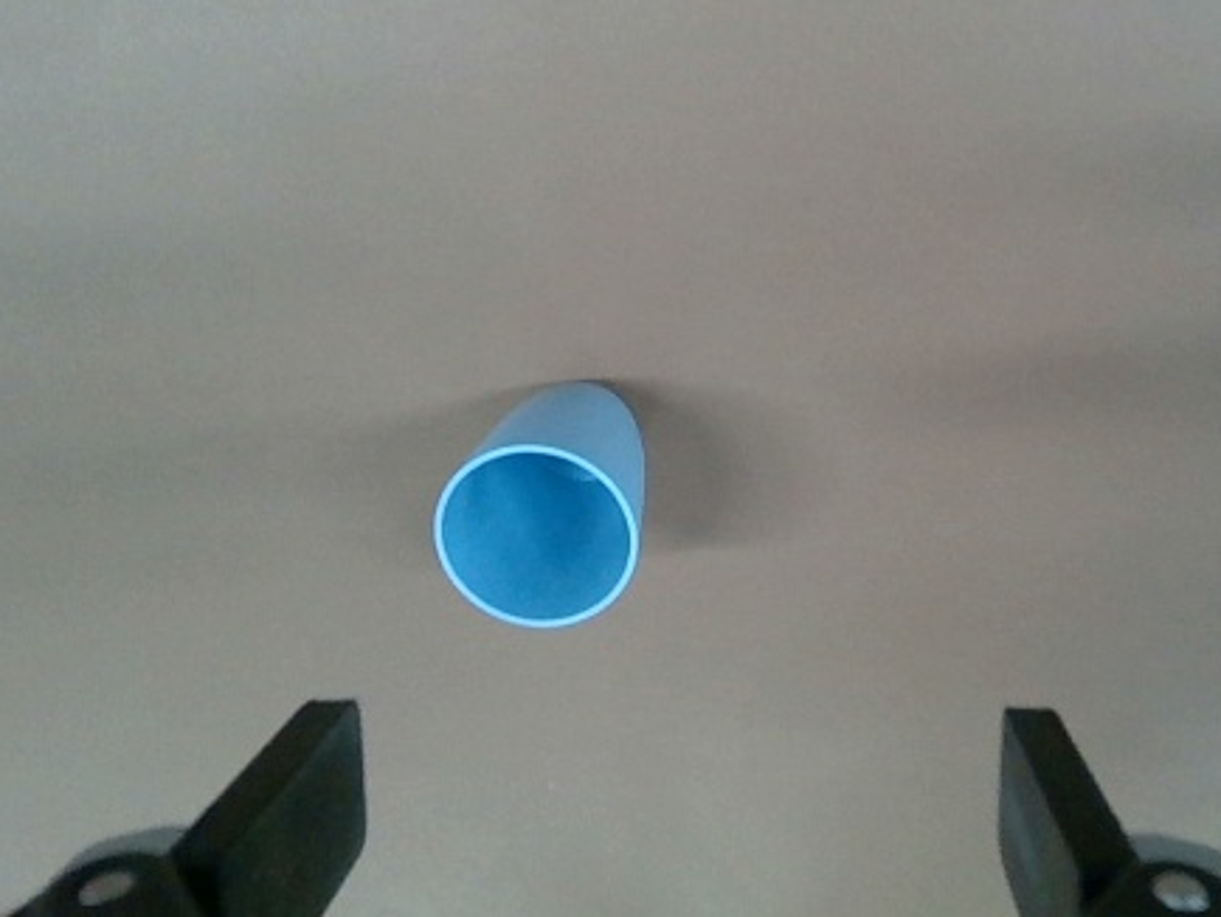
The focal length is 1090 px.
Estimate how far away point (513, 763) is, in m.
0.58
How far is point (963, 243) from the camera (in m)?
0.49
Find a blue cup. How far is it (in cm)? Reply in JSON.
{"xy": [535, 524], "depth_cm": 48.8}
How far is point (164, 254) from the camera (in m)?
0.49
